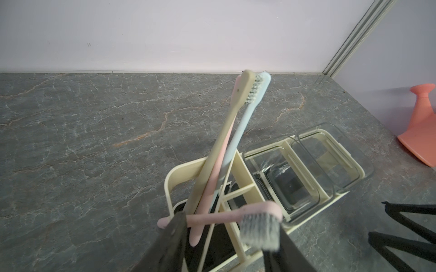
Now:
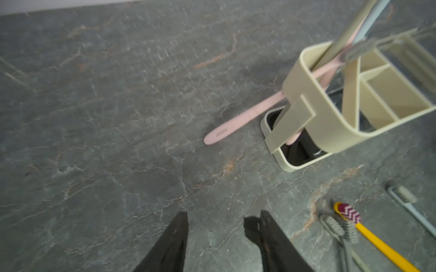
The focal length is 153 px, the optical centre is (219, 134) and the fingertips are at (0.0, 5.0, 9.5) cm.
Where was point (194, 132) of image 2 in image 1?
[85, 231]
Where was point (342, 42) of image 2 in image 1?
[213, 158]
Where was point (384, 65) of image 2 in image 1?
[250, 184]
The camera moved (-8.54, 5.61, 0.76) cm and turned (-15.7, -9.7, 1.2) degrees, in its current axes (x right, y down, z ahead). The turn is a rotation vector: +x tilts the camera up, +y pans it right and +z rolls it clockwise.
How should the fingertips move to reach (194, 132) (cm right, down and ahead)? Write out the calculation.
In image 1: (85, 231)
Lens distortion: small
Corrected for the turn = (85, 231) rotated by (15.7, 9.7, -1.2) degrees = (138, 175)
Disparity in x = 138 - 194 = -56 px
Pixels from centre = 138 - 219 = -81 px
Depth = (focal length × move right - pixels from centre × move ahead) / disparity = (153 × (-8.54) - (-81) × 0.76) / (-56) = (-1306.62 - (-61.56)) / (-56) = -1245.06 / (-56) = 22.2 cm
Right of the camera = (x - centre x) × depth / focal length = (194 - 219) × 22.2 / 153 = -3.6 cm
Down from the camera = (y - centre y) × depth / focal length = (132 - 134) × 22.2 / 153 = -0.3 cm
From the fingertips = (right, down, depth) - fingertips = (-3.6, -0.3, 22.2) - (0.0, 5.0, 9.5) = (-3.6, -5.3, 12.7) cm
Would closing now pinch that exact spot? no
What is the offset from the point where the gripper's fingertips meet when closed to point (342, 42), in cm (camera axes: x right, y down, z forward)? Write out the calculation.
In image 1: (213, 158)
Lens distortion: small
Corrected for the turn = (213, 158) rotated by (15.7, 9.7, -1.2) degrees = (239, 116)
Disparity in x = 239 - 342 = -103 px
Pixels from centre = 239 - 219 = 20 px
Depth = (focal length × move right - pixels from centre × move ahead) / disparity = (153 × (-8.54) - 20 × 0.76) / (-103) = (-1306.62 - 15.2) / (-103) = -1321.82 / (-103) = 12.8 cm
Right of the camera ≈ 10.2 cm
Down from the camera ≈ -7.2 cm
From the fingertips = (right, down, depth) - fingertips = (10.2, -7.2, 12.8) - (0.0, 5.0, 9.5) = (10.2, -12.2, 3.3) cm
Would closing now pinch that exact spot? no
